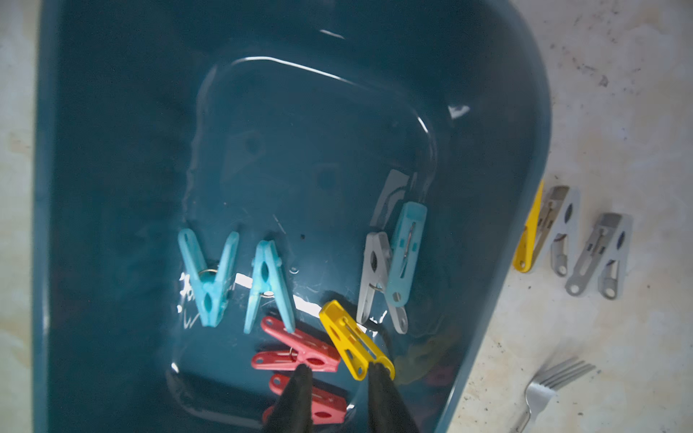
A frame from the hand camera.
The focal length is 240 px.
Which is closer to the manipulator's fingertips, the box at x=112, y=149 or the yellow pin at x=352, y=337?
(A) the yellow pin (B) the box
=> (A) the yellow pin
How much approach distance remains between the fingertips and the red pins at x=299, y=351?
(A) 73 millimetres (B) 25 millimetres (C) 15 millimetres (D) 42 millimetres
=> (D) 42 millimetres
Which gripper-frame move puts the fingers right at the fork at x=550, y=377?
(A) 157 millimetres right, 91 millimetres down, 55 millimetres forward (B) 157 millimetres right, 91 millimetres up, 55 millimetres forward (C) 157 millimetres left, 91 millimetres down, 55 millimetres forward (D) 157 millimetres left, 91 millimetres up, 55 millimetres forward
=> (A) 157 millimetres right, 91 millimetres down, 55 millimetres forward
Relative to the gripper, is the red pins at x=299, y=351 on the left?
(A) Yes (B) No
=> (A) Yes
What lateral correction lines the TCP up with the grey pin at x=375, y=269? Report lengths in millimetres. A rough figure will do.
=> 19 millimetres right.
Along the line the hand is pointing, how far ahead of the fingertips does the grey pin at x=375, y=269 lie?
(A) 58 millimetres (B) 27 millimetres
=> (A) 58 millimetres
